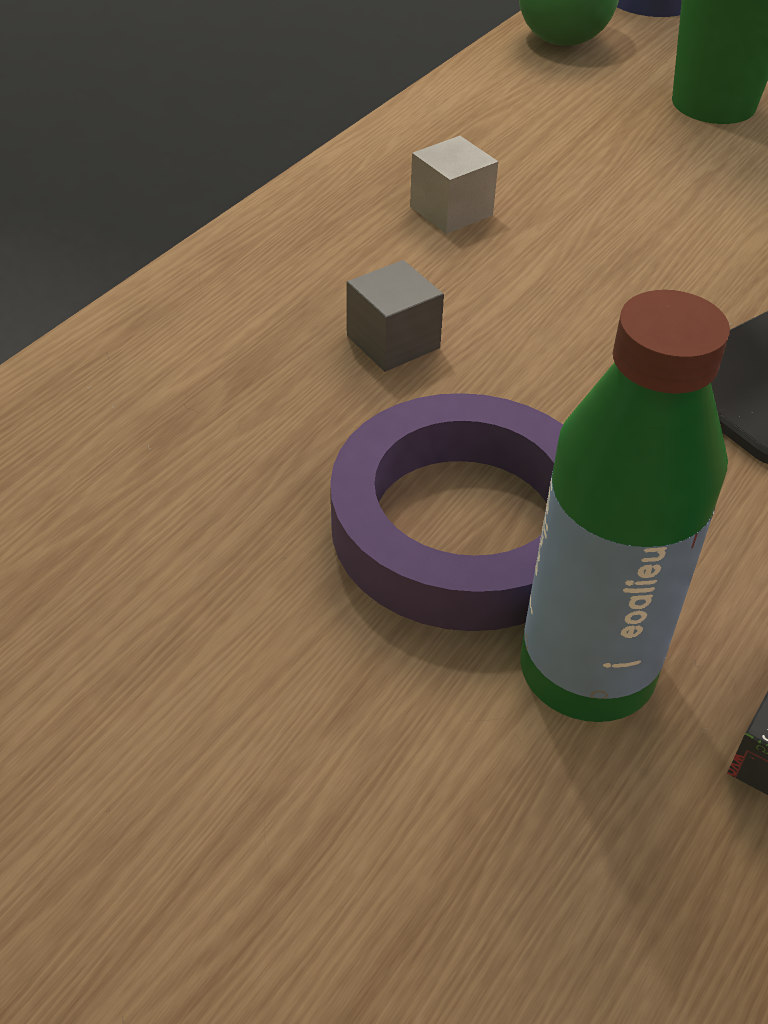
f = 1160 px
Out of the block at (394, 315) and the bottle at (628, 511), the one further from the camera is the block.
Looking through the camera, the spot at pixel (567, 601) is about 38.1 centimeters away.
Of the spot at pixel (325, 457) and the spot at pixel (765, 60), the camera is closer to the spot at pixel (325, 457).
As far as I can tell, the spot at pixel (437, 298) is 54.0 centimeters from the camera.
The straight-line distance between the spot at pixel (437, 298) and the block at (394, 315) is 2.4 centimeters.
